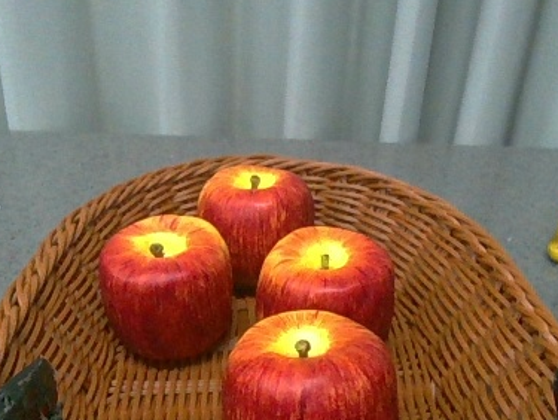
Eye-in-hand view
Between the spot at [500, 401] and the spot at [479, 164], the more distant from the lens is the spot at [479, 164].
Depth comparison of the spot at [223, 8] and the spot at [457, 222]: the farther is the spot at [223, 8].
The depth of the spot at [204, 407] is 0.280 metres.
